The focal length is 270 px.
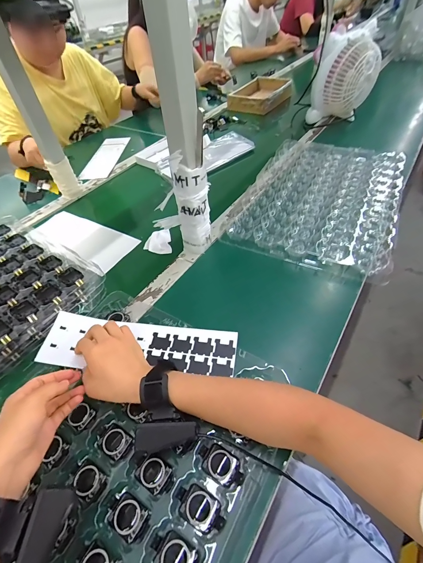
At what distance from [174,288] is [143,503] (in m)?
0.453

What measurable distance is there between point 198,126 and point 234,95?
34.10 inches

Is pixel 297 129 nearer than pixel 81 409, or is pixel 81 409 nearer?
pixel 81 409

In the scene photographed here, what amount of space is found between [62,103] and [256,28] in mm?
1487

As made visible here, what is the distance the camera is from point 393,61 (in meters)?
1.400

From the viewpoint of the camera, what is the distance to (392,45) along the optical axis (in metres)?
1.349

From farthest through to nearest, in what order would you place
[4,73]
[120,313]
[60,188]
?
[60,188]
[4,73]
[120,313]

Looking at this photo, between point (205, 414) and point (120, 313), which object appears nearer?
point (205, 414)

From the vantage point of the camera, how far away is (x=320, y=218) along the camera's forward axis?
60.5 cm

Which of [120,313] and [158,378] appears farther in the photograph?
[120,313]

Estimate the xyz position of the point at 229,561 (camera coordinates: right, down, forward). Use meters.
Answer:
(0.018, 0.279, 0.274)

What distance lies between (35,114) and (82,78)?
58.6 centimetres

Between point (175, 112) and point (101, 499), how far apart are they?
48.7 centimetres

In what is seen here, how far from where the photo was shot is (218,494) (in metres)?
0.309

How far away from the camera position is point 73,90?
1029 mm

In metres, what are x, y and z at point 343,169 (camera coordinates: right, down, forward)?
(0.347, -0.294, 0.722)

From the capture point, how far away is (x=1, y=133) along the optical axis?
89.4 cm

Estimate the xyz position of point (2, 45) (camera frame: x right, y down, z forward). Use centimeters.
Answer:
(-39.4, -44.7, 51.9)

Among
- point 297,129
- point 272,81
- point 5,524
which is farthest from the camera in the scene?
point 272,81

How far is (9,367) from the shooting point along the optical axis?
439 mm

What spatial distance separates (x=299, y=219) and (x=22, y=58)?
95.7 centimetres

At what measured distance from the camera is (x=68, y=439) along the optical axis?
0.349 m

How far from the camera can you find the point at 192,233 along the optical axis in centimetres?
53.6
